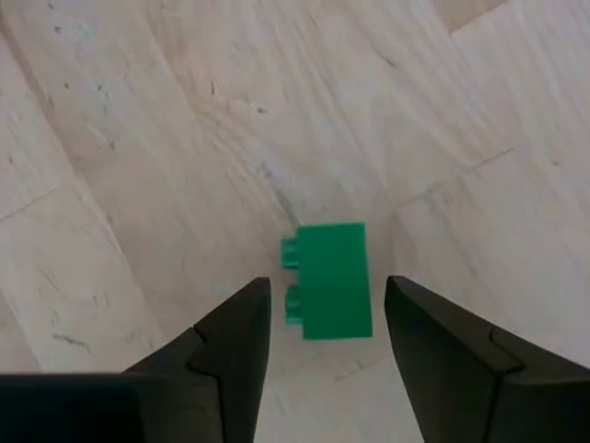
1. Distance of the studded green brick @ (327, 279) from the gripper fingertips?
1.2cm, roughly.
